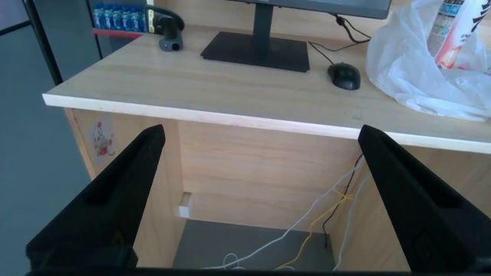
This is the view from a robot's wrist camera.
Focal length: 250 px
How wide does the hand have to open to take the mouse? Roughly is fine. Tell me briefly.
About 5 cm.
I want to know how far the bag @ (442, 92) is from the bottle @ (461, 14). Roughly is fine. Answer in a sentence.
My estimate is 13 cm.
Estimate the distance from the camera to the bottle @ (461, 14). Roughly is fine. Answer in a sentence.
The bottle @ (461, 14) sits about 41 cm away.
